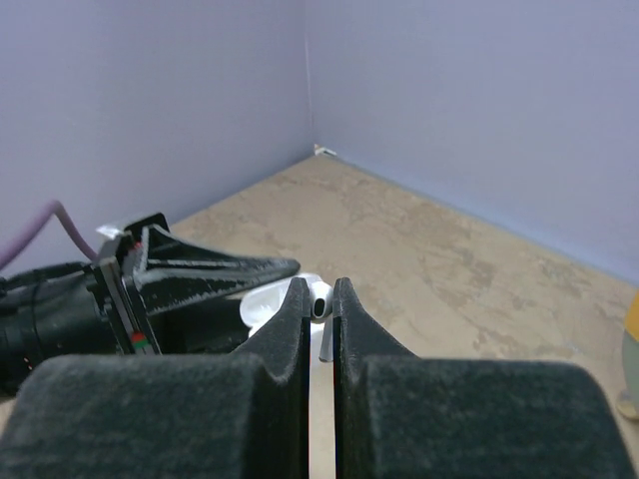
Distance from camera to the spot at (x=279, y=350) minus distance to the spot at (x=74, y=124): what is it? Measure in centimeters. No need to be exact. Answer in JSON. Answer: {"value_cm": -45}
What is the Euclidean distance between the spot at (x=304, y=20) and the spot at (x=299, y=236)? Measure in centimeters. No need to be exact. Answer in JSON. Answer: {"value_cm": 41}
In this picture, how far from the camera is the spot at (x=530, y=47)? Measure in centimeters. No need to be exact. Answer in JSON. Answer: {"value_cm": 47}
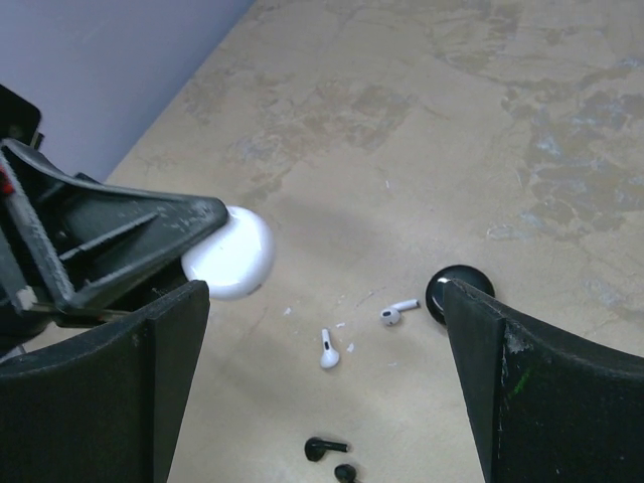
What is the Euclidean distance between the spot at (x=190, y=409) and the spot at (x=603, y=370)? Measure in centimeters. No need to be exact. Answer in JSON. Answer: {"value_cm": 36}
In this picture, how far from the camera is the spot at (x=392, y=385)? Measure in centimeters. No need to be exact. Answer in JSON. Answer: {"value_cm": 29}
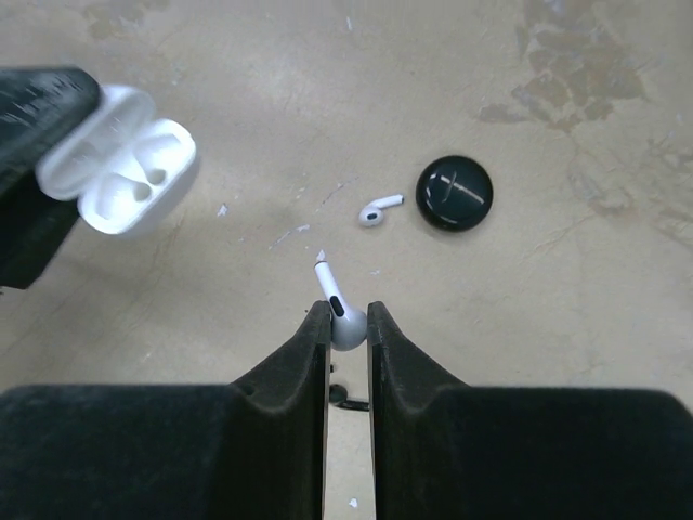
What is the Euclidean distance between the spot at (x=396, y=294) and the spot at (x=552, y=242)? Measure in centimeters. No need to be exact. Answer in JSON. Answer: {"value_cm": 11}
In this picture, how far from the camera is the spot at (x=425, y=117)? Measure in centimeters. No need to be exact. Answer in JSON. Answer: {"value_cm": 28}
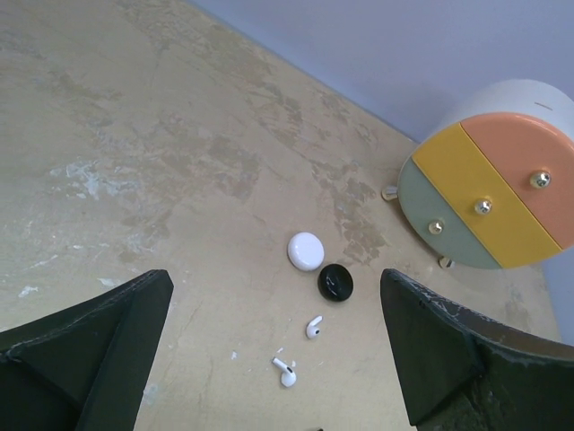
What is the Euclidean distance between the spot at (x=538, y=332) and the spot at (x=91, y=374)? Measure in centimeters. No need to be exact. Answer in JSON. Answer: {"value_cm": 81}
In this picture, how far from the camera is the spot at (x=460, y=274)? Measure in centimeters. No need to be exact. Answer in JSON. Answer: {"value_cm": 61}
